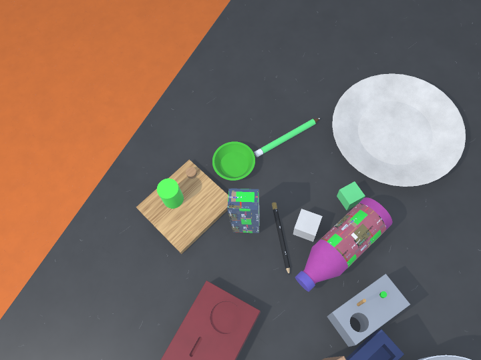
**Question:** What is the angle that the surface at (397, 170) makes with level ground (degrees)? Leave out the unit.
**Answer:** 20

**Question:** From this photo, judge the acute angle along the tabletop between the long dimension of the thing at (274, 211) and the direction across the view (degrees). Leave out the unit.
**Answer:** 80

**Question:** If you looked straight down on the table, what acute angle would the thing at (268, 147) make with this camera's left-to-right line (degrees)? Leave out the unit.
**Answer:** 31

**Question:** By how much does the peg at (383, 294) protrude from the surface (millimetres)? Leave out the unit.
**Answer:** 7

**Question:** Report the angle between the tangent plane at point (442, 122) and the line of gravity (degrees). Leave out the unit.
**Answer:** 67

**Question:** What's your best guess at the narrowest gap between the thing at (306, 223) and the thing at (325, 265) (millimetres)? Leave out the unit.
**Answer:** 8

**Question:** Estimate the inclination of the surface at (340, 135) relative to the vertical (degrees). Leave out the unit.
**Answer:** 66

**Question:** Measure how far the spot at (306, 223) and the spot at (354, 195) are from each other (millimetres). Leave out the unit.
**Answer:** 94

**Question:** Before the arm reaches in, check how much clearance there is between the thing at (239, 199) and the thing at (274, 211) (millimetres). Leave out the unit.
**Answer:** 23

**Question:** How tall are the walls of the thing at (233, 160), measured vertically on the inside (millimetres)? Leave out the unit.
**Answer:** 15

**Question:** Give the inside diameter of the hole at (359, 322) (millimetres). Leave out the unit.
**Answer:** 26

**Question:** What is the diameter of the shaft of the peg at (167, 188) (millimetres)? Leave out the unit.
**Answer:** 35

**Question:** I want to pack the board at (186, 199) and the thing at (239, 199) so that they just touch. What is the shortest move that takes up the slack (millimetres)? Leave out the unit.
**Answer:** 14

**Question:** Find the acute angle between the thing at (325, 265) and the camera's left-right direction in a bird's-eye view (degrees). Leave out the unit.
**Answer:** 42

